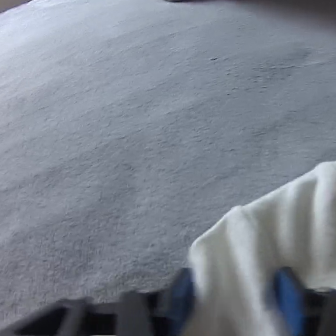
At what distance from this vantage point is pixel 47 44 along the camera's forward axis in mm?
506

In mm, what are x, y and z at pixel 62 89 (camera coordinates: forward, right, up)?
(354, -123, 90)

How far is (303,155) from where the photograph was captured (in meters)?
0.218

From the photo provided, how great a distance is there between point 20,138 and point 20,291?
166 millimetres

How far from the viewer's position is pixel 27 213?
21.5 centimetres

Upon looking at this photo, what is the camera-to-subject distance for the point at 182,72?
33.8 cm

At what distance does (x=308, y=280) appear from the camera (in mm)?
145

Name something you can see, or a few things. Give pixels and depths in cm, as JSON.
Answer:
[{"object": "grey bed", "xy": [107, 131], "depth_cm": 27.5}]

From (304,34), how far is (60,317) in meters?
0.445

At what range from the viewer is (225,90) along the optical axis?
29.9 centimetres

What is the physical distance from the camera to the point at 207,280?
0.498ft

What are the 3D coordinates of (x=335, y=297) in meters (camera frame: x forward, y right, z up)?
(0.087, 0.051, -0.040)

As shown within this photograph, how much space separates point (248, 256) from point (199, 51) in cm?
29.0

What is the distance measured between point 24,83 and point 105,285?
1.065ft

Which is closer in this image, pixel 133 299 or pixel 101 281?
pixel 133 299

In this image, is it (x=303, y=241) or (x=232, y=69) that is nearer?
(x=303, y=241)

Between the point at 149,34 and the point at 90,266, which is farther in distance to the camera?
the point at 149,34

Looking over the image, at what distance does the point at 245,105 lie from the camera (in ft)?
0.906
